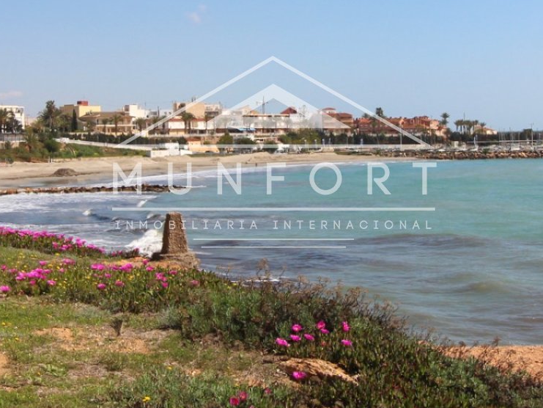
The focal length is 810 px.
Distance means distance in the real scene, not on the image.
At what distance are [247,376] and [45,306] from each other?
11.3 feet

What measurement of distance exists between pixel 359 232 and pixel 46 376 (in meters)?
24.6

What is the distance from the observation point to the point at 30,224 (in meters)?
31.5

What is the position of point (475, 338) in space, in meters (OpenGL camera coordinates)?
(3.61, -2.36, -14.43)

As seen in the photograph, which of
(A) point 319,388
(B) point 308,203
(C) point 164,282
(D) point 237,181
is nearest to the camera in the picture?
(A) point 319,388

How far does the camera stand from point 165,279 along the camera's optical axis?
445 inches

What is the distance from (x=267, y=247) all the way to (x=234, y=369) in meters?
18.3

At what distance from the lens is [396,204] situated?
44.3 meters

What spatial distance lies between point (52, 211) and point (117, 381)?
33.9 meters

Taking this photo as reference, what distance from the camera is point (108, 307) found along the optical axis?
32.1 ft

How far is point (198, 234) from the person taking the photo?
2864 centimetres

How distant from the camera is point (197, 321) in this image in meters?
8.62

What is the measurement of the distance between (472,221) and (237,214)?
1059 centimetres

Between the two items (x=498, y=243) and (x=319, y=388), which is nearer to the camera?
(x=319, y=388)

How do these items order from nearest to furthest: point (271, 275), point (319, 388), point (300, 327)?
1. point (319, 388)
2. point (300, 327)
3. point (271, 275)

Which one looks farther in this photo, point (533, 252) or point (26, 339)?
point (533, 252)

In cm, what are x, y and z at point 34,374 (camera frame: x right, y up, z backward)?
(-189, -135, -654)

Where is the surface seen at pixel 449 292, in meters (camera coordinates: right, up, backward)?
(4.09, -2.01, -18.68)

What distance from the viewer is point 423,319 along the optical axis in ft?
51.0

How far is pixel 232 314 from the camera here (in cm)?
884

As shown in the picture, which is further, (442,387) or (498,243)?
(498,243)

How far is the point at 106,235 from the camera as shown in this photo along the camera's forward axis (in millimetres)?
28122

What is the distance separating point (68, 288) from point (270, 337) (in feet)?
10.9
